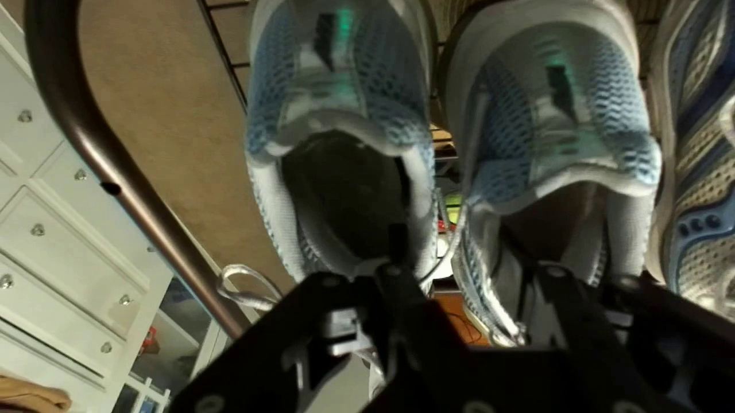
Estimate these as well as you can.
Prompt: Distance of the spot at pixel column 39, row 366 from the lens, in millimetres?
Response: approx. 1268 millimetres

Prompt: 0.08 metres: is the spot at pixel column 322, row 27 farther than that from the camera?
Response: yep

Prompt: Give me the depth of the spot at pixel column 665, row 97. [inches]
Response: approx. 7.4 inches

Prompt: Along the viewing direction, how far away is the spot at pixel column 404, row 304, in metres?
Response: approx. 0.102 metres

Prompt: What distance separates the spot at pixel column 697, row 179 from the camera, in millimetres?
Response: approx. 189 millimetres

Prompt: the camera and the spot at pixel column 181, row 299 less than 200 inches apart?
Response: yep

